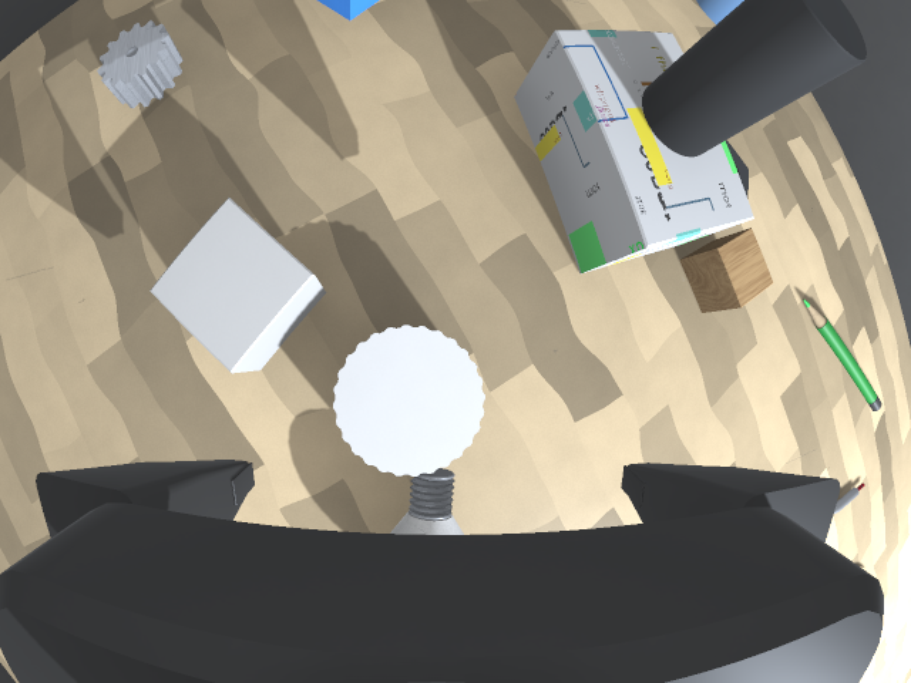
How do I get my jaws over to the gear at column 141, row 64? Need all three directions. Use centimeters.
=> 13.6 cm to the left; 16.1 cm up; 4.5 cm forward
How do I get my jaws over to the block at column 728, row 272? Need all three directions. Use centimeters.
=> 13.4 cm to the right; 6.4 cm up; 6.6 cm forward
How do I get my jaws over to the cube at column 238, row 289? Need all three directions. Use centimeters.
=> 6.5 cm to the left; 5.4 cm up; 2.1 cm forward
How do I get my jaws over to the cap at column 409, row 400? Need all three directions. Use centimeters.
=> 1.0 cm to the left; 1.5 cm up; 3.8 cm forward
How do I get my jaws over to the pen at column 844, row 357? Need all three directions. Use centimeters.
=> 27.6 cm to the right; 1.6 cm up; 10.3 cm forward
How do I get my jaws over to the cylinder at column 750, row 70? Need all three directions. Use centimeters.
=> 9.1 cm to the right; 12.1 cm up; 1.4 cm back
